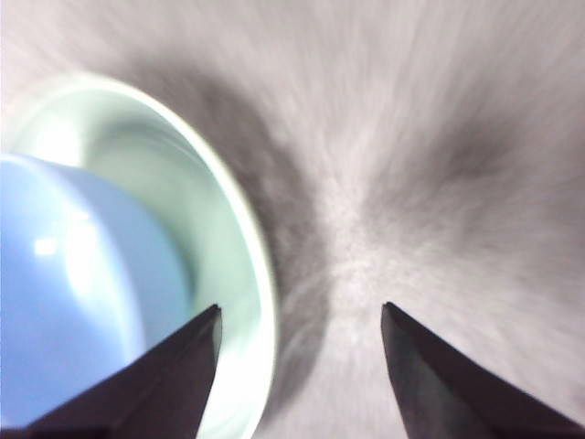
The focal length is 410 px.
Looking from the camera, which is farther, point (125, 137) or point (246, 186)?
point (125, 137)

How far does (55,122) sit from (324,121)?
5.56 inches

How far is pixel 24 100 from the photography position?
0.239 m

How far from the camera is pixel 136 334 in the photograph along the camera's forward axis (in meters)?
0.146

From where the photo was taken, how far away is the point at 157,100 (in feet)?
0.630

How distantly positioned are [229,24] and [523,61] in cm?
10.9

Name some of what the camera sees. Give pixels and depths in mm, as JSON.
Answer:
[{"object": "blue bowl", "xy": [74, 293], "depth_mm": 210}, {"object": "green plate", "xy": [233, 248], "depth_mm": 169}]

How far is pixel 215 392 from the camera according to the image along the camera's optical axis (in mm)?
192

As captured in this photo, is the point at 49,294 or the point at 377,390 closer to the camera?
the point at 377,390

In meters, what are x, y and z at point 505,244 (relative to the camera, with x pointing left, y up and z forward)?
(-0.067, -0.009, 0.136)

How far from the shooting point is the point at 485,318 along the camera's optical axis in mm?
142

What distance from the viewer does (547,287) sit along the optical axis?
0.434 feet

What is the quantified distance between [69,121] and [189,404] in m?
0.167

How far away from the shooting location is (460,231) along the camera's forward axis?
14.1cm

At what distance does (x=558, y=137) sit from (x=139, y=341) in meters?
0.151

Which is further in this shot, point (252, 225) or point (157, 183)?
point (157, 183)

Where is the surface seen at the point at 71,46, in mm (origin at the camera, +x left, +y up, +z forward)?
(117, 89, 213)

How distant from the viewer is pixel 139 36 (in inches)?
7.48
